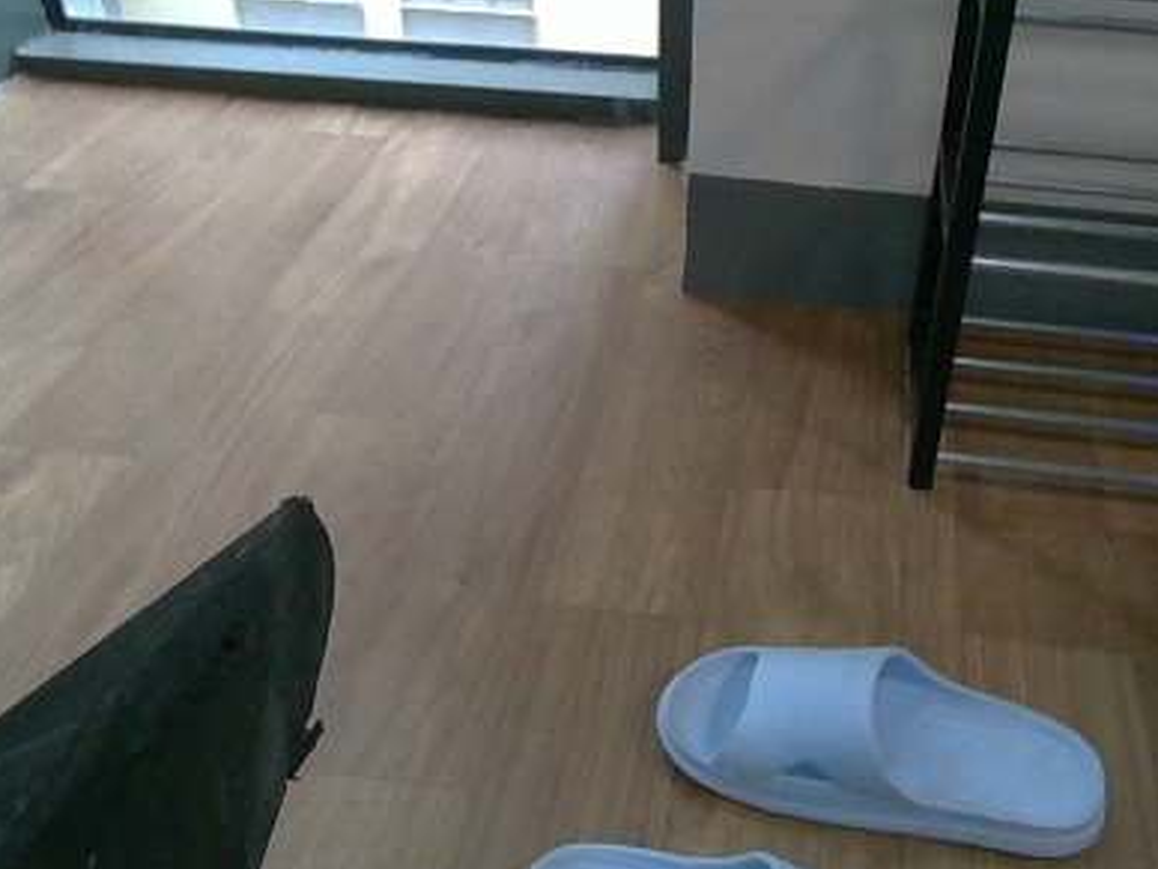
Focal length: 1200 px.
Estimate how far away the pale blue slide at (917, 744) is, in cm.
59.9
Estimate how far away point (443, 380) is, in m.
0.888
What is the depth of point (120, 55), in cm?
133.6
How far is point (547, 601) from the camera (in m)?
0.709
